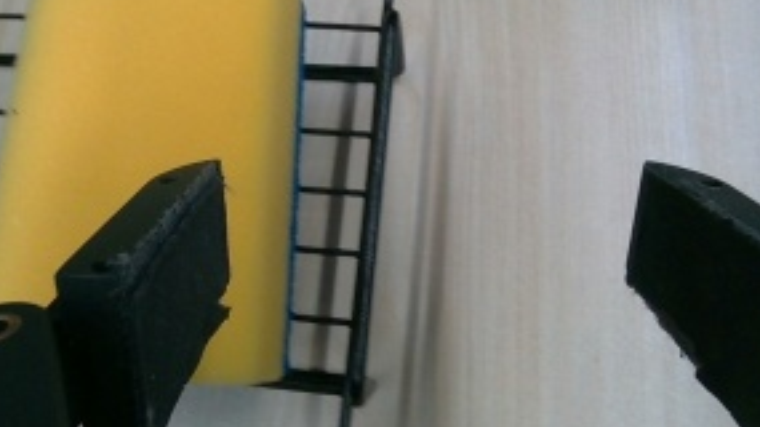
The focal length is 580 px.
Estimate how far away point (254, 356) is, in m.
0.132
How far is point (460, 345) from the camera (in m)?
0.179
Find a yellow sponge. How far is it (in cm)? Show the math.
Location: (156, 86)
Opposite edges: (3, 146), (295, 167)
Size in the image = √((295 - 3)² + (167 - 146)²) = 293 px
Real size ≈ 7.5 cm
Depth = focal length × real size / size in the image = 580 × 7.5 / 293 = 14.8 cm
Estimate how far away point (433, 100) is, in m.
0.205
